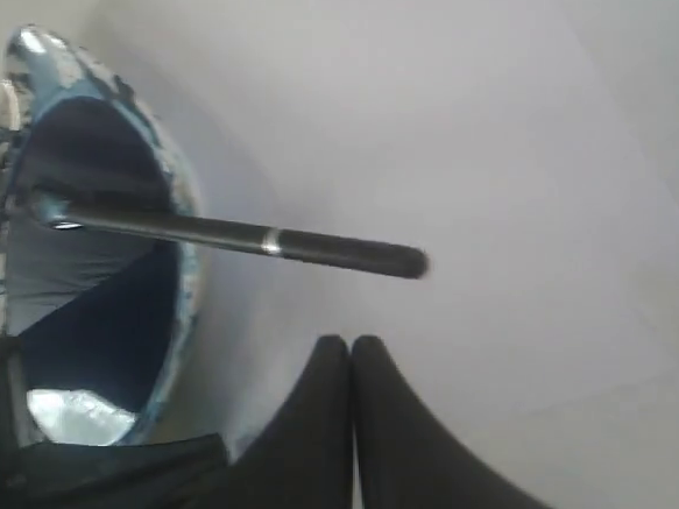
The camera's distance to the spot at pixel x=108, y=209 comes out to 288 millimetres.
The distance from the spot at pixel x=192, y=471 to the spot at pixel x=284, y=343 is 62 millimetres.
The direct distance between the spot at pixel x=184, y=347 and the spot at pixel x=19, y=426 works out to 70 millimetres.
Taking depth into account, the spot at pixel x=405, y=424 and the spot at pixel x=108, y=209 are 243 millimetres apart.
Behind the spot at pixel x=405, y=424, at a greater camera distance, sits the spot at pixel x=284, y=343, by 164 millimetres.
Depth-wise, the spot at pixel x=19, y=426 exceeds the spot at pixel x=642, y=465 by 71 millimetres.
